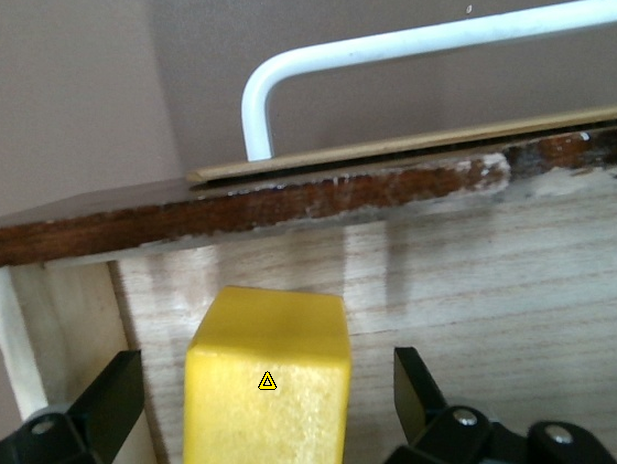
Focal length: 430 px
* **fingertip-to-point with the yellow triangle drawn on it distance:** 5 cm
